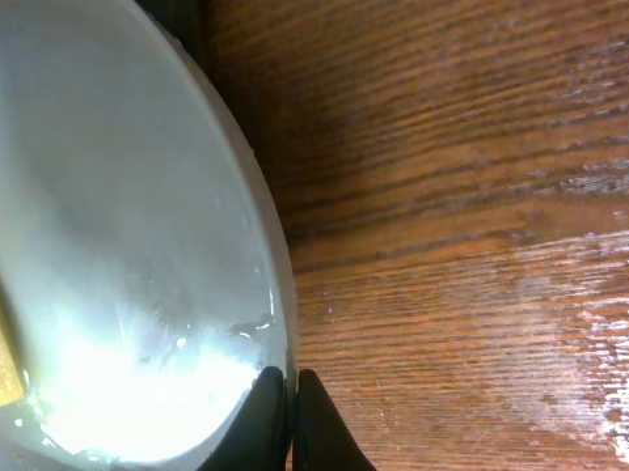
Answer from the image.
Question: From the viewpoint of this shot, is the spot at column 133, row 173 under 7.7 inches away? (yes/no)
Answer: yes

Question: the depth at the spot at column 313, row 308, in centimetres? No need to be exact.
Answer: approximately 13 centimetres

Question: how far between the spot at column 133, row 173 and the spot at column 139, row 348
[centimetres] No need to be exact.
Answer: approximately 6 centimetres

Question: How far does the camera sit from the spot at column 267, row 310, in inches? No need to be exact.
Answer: approximately 5 inches

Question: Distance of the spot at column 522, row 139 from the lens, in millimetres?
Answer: approximately 104 millimetres

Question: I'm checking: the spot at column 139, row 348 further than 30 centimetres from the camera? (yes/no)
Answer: no

